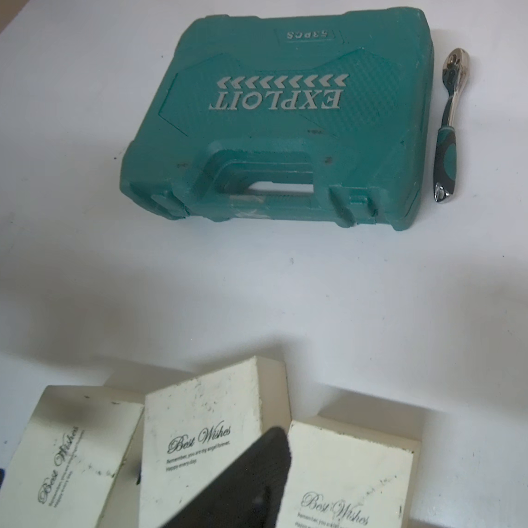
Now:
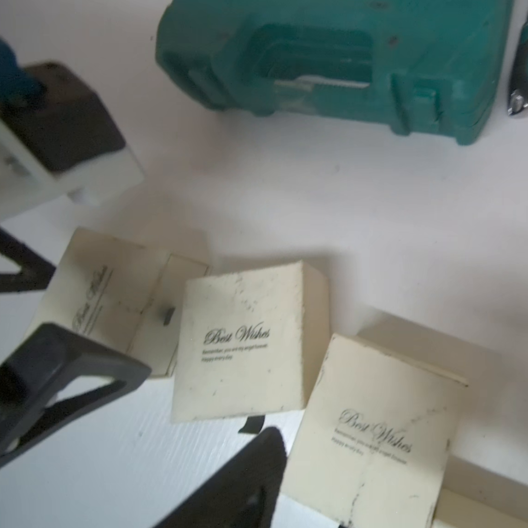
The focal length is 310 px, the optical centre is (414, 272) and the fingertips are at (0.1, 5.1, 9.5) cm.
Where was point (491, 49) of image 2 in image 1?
[408, 162]
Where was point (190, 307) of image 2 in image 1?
[152, 419]
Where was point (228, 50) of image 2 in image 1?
[186, 176]
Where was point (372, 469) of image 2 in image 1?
out of view
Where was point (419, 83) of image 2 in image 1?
[353, 192]
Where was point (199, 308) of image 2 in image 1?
[160, 419]
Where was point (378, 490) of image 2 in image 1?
out of view
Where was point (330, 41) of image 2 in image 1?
[276, 160]
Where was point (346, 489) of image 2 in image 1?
out of view
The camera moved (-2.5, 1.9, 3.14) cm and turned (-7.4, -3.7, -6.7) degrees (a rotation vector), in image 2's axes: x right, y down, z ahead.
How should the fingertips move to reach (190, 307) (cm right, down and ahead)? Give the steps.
Match in image 1: (152, 419)
Lens distortion: small, but non-square pixels can throw off triangulation
Estimated depth ≈ 18.3 cm
Right of the camera ≈ -13.3 cm
Down from the camera ≈ 1.9 cm
From the fingertips = (right, down, depth) - fingertips = (-13.3, 1.9, 18.3) - (0.1, 5.1, 9.5) = (-13.4, -3.2, 8.8) cm
Would closing now pinch that exact spot? no
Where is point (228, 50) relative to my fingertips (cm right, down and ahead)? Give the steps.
Match in image 1: (186, 176)
Lens distortion: small, but non-square pixels can throw off triangulation
Estimated depth ≈ 21.0 cm
Right of the camera ≈ -12.7 cm
Down from the camera ≈ -14.1 cm
From the fingertips = (right, down, depth) - fingertips = (-12.7, -14.1, 21.0) - (0.1, 5.1, 9.5) = (-12.8, -19.2, 11.5) cm
Would closing now pinch that exact spot? no
